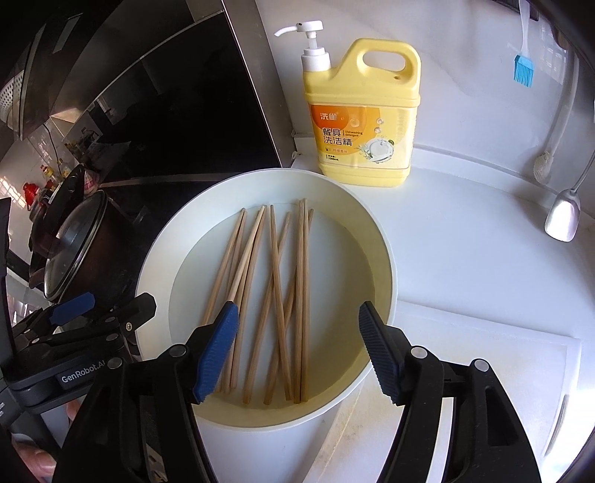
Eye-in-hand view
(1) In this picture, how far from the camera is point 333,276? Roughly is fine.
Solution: About 250 millimeters
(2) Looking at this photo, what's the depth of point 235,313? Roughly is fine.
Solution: About 109 millimeters
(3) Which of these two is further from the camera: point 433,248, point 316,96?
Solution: Point 433,248
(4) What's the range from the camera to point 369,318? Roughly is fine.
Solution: About 97 millimeters
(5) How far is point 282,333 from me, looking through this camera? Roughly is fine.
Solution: About 225 millimeters
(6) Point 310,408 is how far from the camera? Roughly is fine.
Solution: About 156 millimeters
